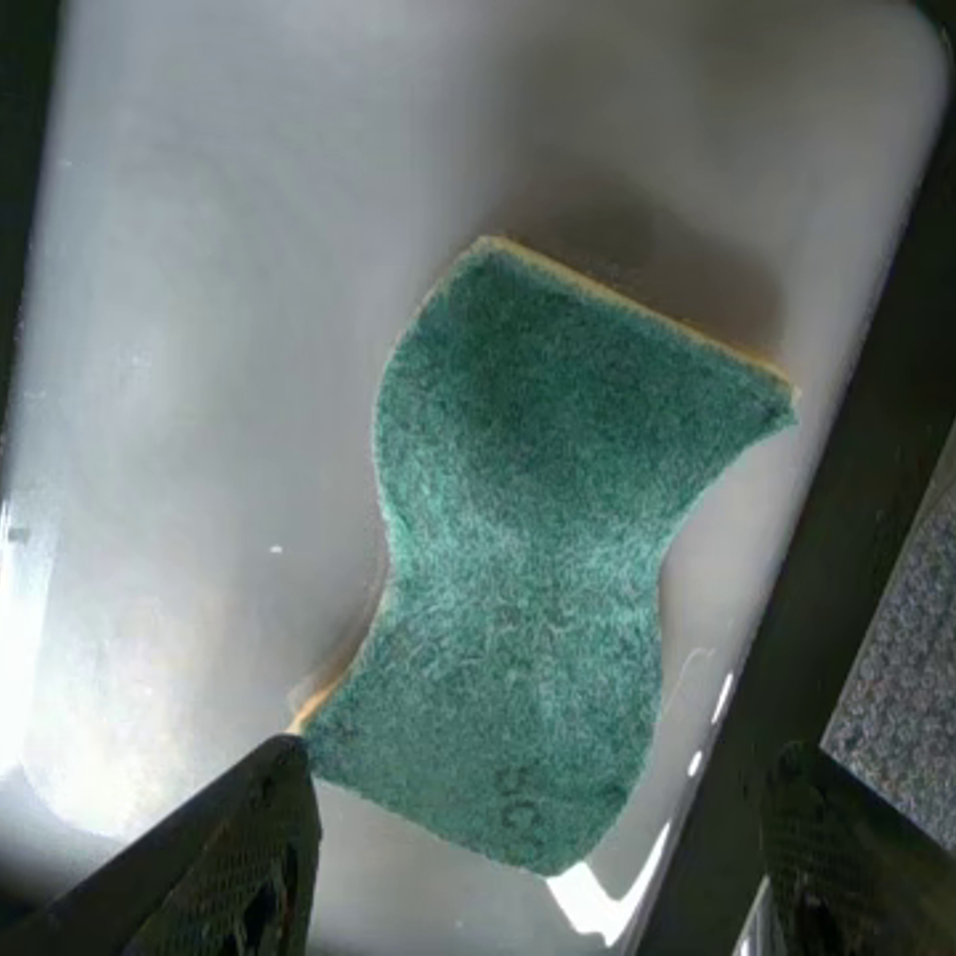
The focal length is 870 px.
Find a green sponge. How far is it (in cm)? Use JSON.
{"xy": [566, 412], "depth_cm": 15.5}
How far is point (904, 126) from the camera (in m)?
0.168
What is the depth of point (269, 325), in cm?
18.2
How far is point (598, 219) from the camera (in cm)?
17.4
